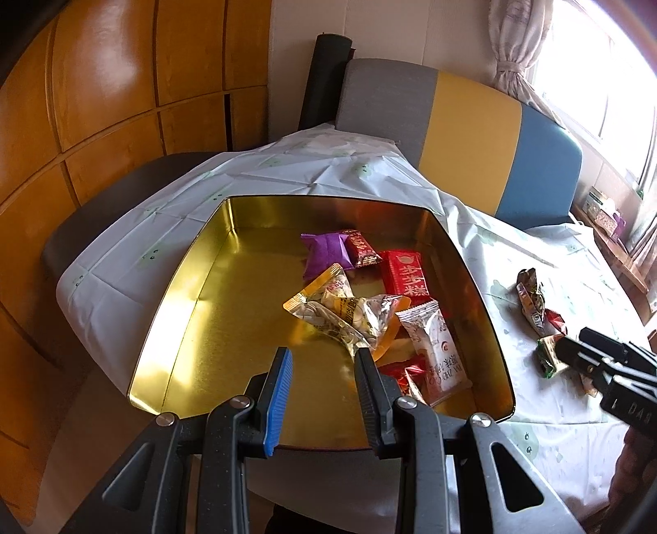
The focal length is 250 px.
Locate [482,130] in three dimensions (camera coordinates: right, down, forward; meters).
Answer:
(0.619, -0.607, 0.692)

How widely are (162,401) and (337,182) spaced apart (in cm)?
43.8

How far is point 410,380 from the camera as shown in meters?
0.169

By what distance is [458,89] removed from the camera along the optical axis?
25.40 inches

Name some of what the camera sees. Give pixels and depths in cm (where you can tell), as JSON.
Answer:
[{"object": "white packet", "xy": [435, 349], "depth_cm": 18.6}, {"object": "gold tin box", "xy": [192, 304], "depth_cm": 23.5}, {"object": "purple packet", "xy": [326, 250], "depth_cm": 27.1}, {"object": "curtain", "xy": [517, 49]}, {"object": "red packet", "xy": [405, 272], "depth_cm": 25.6}]

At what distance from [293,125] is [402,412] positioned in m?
1.524

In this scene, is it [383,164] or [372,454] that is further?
[383,164]

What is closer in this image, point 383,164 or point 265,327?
point 265,327

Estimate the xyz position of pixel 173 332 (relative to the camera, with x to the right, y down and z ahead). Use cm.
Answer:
(-13.3, 4.1, 19.5)

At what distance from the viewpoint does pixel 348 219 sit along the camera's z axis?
328mm

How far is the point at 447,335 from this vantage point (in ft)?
0.650

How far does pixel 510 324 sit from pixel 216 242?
37.6cm

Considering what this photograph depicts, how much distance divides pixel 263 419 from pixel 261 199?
0.286 m

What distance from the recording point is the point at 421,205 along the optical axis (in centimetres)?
41.5

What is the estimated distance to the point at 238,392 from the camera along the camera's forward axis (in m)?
0.184

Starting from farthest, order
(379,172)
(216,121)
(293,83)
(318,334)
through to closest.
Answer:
(293,83)
(216,121)
(379,172)
(318,334)

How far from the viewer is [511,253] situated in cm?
35.4

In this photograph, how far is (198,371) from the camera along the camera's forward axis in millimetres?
193
